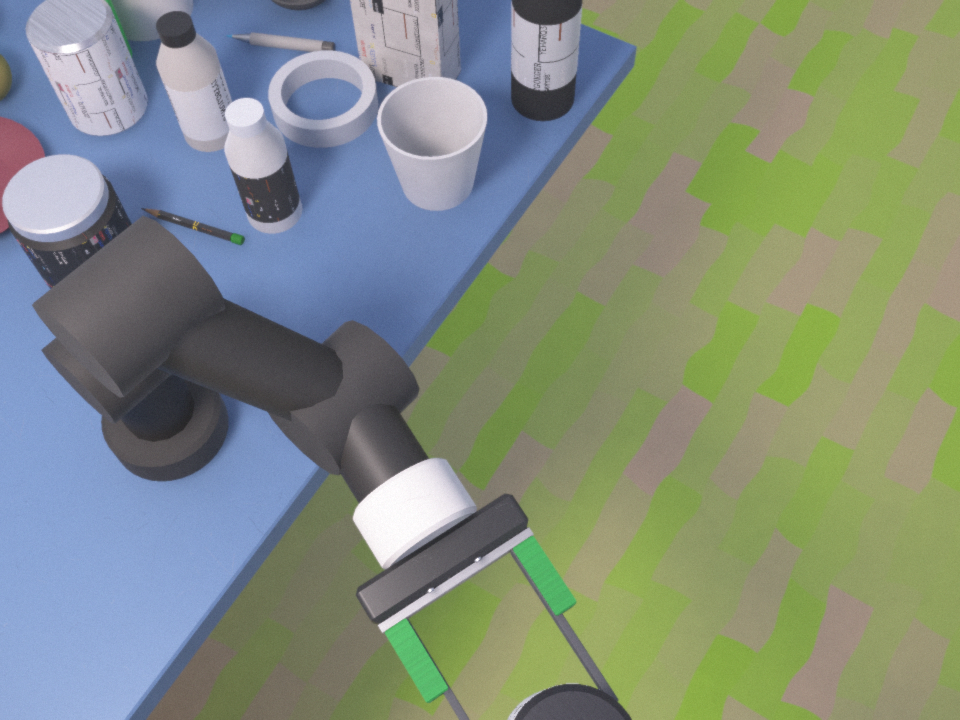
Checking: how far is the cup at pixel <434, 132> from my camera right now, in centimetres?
92.6 cm
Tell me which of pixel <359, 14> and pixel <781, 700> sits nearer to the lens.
pixel <359, 14>
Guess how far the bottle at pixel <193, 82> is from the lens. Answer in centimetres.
88.4 cm
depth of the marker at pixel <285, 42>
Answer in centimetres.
101.2 cm
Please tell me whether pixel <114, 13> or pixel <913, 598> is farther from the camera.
pixel <913, 598>
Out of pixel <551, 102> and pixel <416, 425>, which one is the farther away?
pixel <416, 425>
